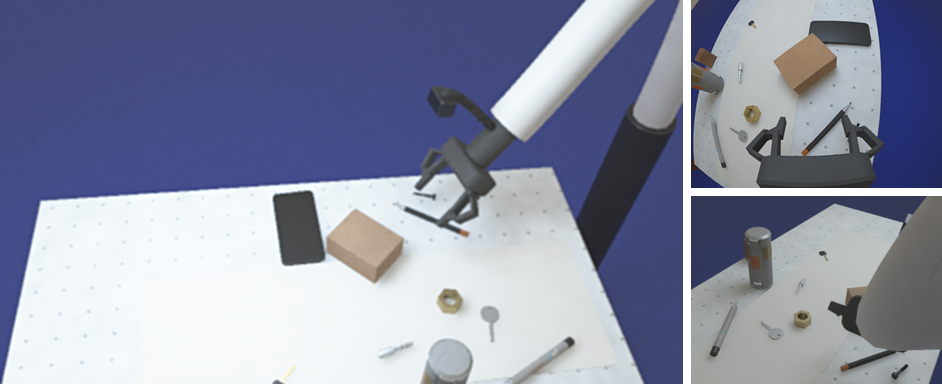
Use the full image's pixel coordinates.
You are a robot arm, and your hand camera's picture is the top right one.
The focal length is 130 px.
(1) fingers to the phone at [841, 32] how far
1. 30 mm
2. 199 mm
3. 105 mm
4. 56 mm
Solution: 2
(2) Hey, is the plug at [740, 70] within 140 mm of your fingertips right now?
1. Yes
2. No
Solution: 2
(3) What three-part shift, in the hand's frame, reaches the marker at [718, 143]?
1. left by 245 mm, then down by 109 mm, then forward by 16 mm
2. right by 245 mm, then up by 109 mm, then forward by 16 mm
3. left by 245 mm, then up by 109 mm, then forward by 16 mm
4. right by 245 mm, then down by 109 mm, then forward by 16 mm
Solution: 1
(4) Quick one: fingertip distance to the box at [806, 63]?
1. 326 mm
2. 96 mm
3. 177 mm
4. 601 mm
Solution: 2
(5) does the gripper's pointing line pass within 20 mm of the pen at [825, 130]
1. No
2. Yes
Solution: 1
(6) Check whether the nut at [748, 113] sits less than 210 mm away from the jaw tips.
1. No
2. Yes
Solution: 2
